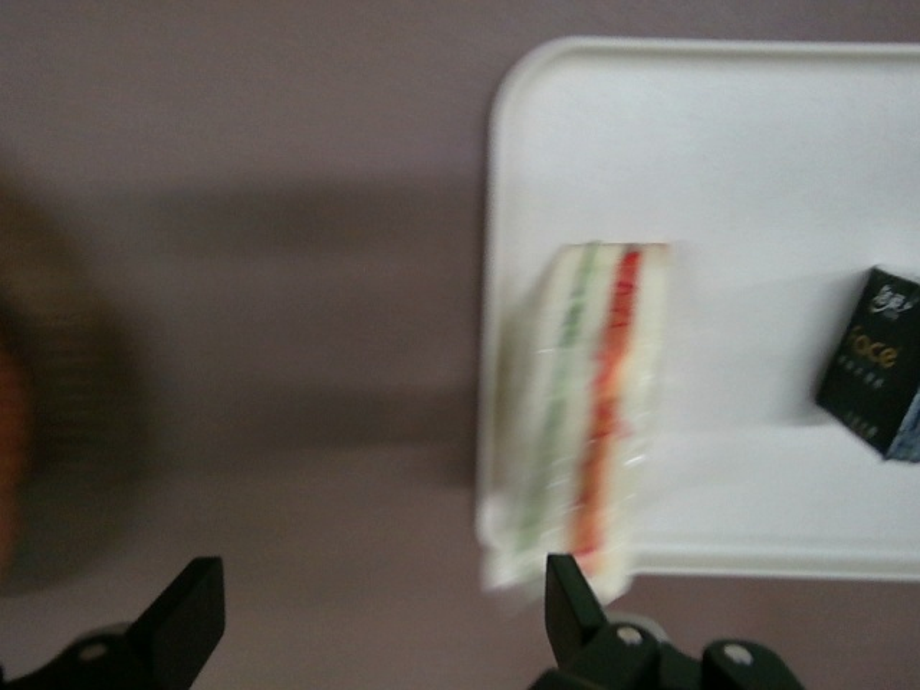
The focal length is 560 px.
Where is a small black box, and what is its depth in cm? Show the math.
Pixel: (870, 358)
Edge pixels: (867, 275), (867, 443)
Size in the image = 443 - 275 = 168 px
Real size: about 7.8 cm
Distance = focal length * real size / size in the image = 560 * 7.8 / 168 = 26.0 cm
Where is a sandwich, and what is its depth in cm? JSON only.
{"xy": [588, 408], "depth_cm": 19.9}
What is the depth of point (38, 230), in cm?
26.2
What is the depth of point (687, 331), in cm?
27.2
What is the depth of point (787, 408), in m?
0.29
